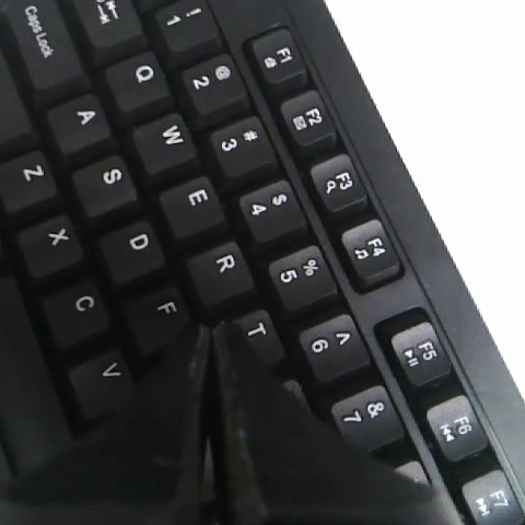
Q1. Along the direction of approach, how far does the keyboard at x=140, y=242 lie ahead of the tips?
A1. 0.032 metres

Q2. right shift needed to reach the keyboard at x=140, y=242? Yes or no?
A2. no

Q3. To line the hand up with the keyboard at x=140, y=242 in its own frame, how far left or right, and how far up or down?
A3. left: 0.018 metres, up: 0.024 metres

